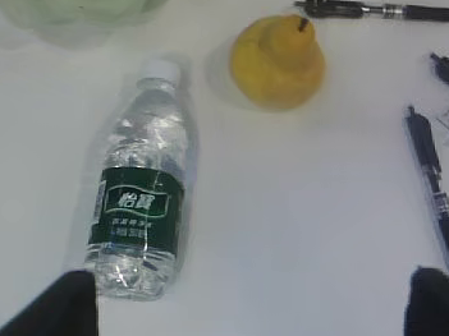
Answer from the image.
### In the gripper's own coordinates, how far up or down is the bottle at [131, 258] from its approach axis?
Move 14.3 cm down.

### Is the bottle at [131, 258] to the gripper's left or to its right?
It's left for the bottle at [131, 258].

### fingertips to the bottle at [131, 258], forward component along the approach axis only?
It's 25.8 cm.

